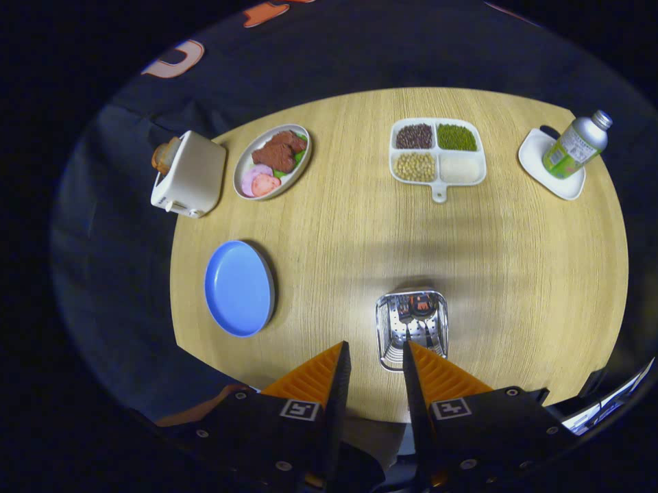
The straight-line distance between the shiny perforated metal cutlery holder at (412, 328) and the round blue plate at (238, 288) is 0.337 metres.
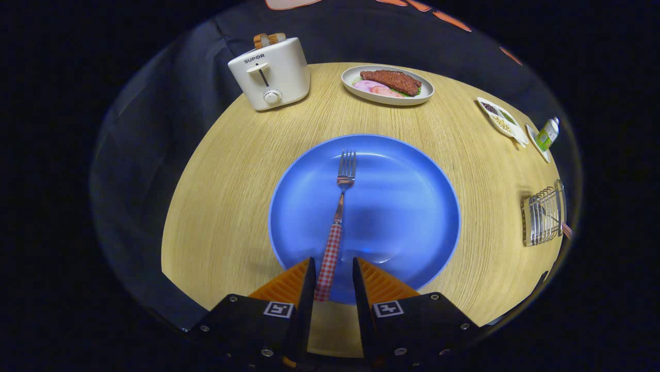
The straight-line distance between the blue plate at (413, 206) and the round wooden table at (227, 197) is 0.259 metres.
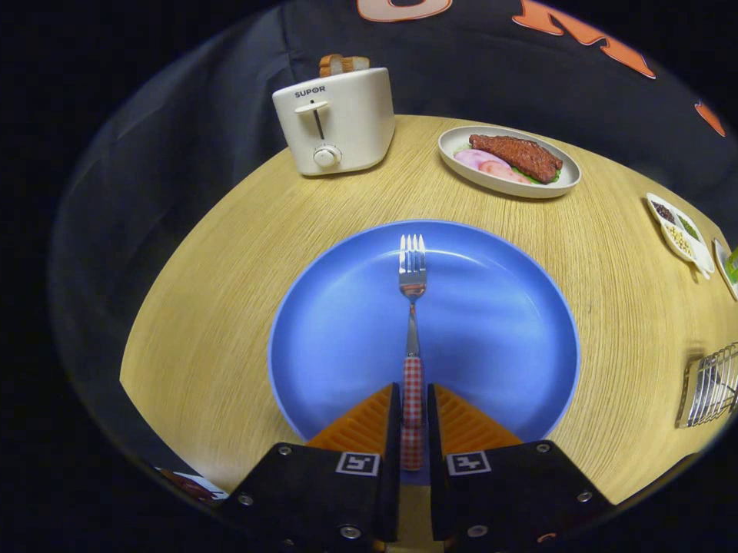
The straight-line distance between the metal fork at (412, 307) and the blue plate at (500, 322) is 0.064 metres.
